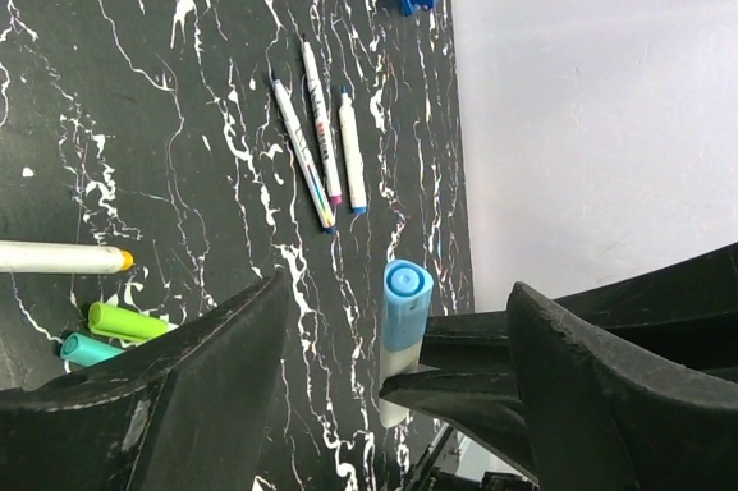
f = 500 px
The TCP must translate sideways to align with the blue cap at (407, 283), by 0.4cm right.
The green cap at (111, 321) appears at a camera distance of 24.1cm.
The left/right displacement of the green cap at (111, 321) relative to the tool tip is 13.8cm left.
